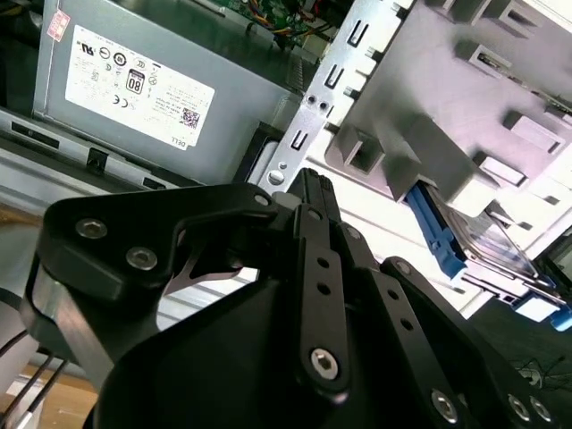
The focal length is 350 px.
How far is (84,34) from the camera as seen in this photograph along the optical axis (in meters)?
0.18

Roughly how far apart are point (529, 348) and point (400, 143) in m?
1.89

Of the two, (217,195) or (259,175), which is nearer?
(217,195)

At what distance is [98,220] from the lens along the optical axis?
78 mm

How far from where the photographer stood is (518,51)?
31.2cm

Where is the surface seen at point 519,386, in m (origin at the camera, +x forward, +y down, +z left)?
(0.083, 0.041, -0.056)

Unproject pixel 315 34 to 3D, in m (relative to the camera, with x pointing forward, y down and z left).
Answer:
(0.301, -0.153, -0.026)

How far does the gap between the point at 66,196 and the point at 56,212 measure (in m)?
0.41

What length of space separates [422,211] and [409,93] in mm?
115

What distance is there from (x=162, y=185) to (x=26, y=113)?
0.09 m

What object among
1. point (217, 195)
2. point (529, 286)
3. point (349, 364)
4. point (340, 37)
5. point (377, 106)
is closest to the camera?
point (349, 364)

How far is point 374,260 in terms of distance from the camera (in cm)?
11.8

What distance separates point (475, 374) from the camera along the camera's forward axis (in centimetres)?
8.6

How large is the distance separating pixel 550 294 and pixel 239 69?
282mm

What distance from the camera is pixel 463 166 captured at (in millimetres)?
245

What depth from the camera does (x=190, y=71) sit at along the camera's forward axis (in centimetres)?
19.0

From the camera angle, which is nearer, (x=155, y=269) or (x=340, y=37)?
(x=155, y=269)

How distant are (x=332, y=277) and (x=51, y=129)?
197 millimetres

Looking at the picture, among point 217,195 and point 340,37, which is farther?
point 340,37

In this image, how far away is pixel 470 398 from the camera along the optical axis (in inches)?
3.31

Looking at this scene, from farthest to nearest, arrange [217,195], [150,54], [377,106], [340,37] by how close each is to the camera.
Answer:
[377,106]
[150,54]
[340,37]
[217,195]

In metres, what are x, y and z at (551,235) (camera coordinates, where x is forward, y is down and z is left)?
(0.426, 0.028, -0.325)

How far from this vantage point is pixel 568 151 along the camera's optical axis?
0.37 m
